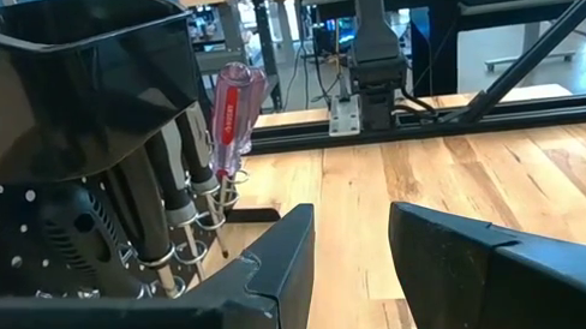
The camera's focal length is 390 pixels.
The side of the gripper that the black bin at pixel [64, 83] is on is the left.
In my own camera frame, to point at the black bin I have to go up.
Only counting the approach direction, the black bin is forward of the fingertip plane by 1 cm.
